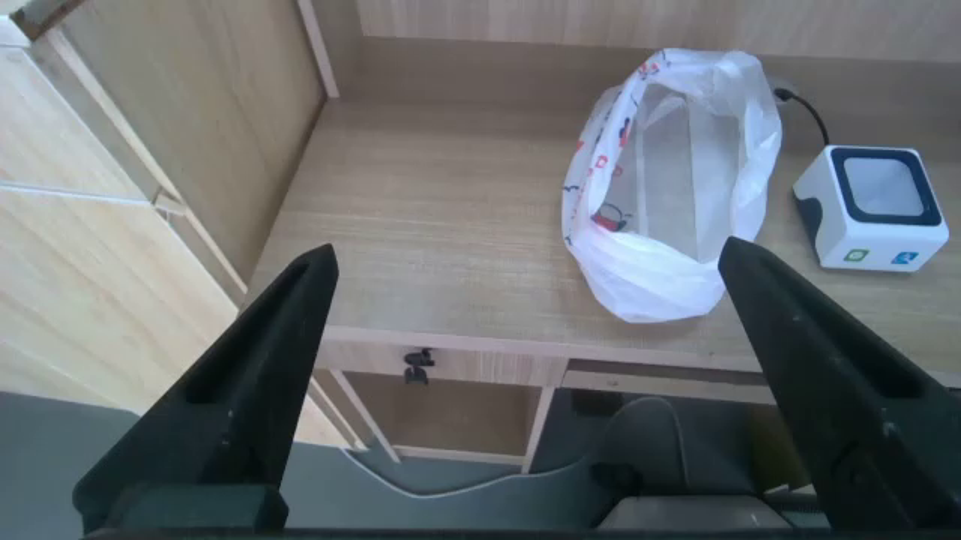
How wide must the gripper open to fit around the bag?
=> 7.5 in
